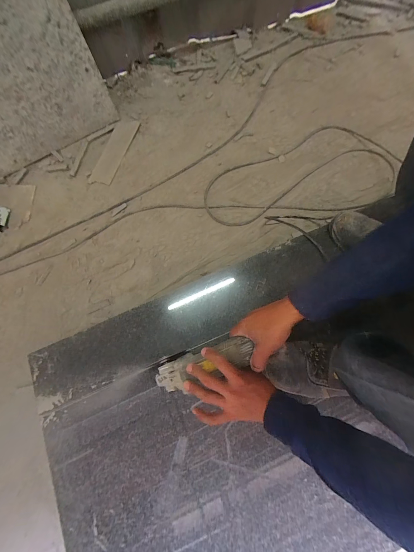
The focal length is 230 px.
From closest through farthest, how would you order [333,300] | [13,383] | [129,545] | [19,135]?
[333,300] < [129,545] < [13,383] < [19,135]

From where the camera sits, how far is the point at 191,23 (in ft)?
3.13

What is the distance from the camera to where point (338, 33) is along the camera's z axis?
1.07 metres

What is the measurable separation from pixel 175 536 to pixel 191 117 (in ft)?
4.16

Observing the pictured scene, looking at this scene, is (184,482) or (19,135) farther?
(19,135)

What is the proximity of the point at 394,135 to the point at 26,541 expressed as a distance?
1.77m

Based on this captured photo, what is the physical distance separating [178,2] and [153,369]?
1249 millimetres

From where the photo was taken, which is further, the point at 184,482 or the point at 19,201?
the point at 19,201

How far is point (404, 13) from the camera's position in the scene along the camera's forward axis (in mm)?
1118

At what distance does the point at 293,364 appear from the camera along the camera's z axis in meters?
0.48

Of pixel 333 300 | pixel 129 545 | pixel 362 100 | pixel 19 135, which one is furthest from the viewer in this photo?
pixel 362 100

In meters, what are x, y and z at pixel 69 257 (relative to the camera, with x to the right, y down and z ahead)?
(-0.480, -0.064, 0.806)

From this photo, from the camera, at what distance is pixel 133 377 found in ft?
1.72

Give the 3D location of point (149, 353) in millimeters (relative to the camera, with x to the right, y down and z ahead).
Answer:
(-134, 182, 539)

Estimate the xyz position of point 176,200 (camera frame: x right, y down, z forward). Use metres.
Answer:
(-0.114, -0.277, 0.847)

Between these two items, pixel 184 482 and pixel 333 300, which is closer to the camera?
pixel 333 300

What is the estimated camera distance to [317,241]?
60.2cm

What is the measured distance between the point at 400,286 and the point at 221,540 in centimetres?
56.7

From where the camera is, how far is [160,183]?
0.87 metres

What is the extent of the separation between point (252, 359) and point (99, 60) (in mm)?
1361

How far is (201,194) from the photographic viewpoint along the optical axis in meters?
0.86

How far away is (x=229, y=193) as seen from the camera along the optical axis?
860mm

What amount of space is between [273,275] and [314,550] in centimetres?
55.1
